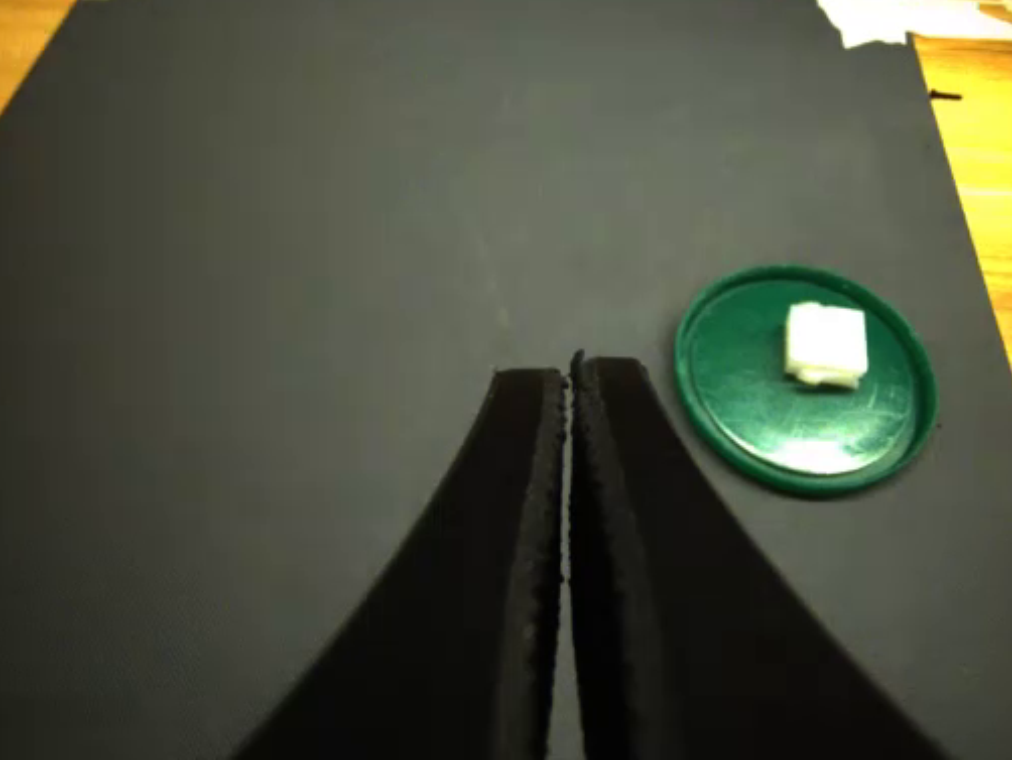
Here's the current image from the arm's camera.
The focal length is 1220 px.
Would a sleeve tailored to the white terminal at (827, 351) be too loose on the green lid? no
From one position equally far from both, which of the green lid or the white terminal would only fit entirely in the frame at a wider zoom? the green lid
